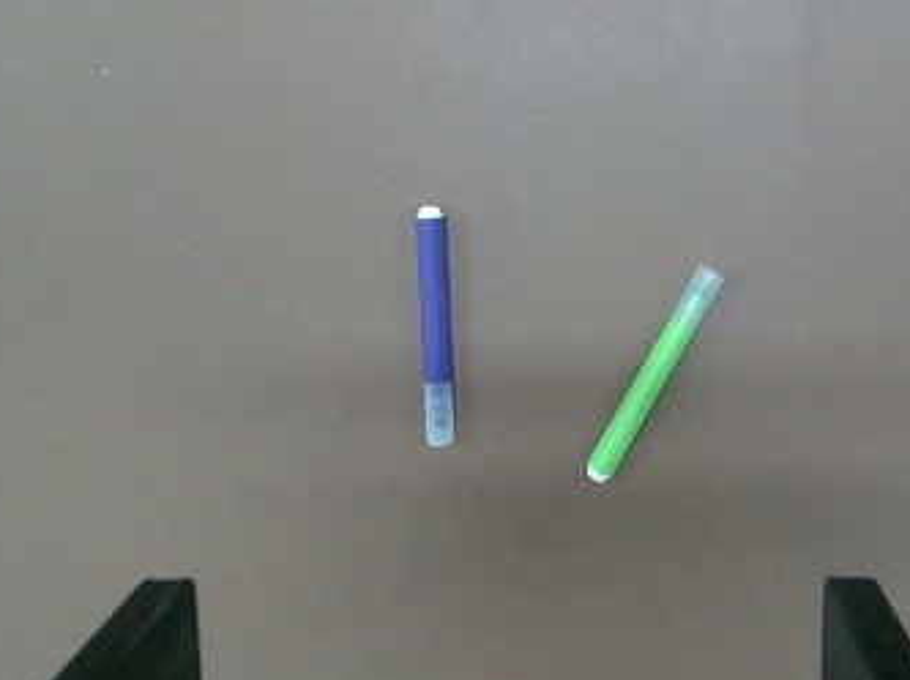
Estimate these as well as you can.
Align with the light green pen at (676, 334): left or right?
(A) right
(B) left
A
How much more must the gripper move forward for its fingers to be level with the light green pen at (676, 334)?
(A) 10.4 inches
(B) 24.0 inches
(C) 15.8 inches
C
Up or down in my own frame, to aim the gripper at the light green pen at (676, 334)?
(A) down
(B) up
A
